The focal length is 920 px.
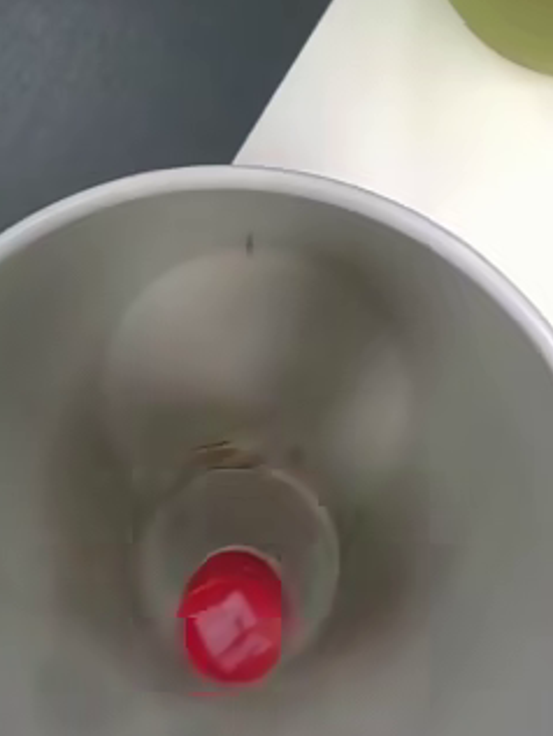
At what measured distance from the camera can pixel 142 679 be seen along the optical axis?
0.364 metres

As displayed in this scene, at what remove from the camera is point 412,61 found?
1.462 ft

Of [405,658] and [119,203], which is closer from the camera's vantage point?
[119,203]

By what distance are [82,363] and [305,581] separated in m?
0.148

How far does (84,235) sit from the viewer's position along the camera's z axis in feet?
0.824

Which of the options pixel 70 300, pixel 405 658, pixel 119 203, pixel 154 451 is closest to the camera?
pixel 119 203

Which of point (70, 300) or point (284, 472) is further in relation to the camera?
point (284, 472)

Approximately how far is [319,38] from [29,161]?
2.548 feet

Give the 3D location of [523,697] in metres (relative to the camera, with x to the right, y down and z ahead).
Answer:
(0.071, 0.094, 0.279)

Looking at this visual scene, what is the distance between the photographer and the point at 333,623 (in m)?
0.406

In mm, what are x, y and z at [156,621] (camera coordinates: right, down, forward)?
(-52, 107, 406)

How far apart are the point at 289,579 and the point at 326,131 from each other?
0.709 ft

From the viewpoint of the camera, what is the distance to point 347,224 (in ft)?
0.835

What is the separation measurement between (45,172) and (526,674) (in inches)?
39.04

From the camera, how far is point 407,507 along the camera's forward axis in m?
0.399

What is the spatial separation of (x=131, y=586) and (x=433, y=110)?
0.268 metres

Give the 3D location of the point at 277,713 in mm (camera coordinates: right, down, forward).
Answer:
(0, 128, 359)

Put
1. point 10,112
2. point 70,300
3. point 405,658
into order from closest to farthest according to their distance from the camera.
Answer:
1. point 70,300
2. point 405,658
3. point 10,112

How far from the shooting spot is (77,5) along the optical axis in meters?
1.092

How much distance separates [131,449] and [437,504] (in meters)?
0.143

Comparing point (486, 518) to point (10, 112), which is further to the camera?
point (10, 112)

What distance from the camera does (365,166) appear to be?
45.3cm

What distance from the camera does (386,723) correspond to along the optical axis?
328 millimetres
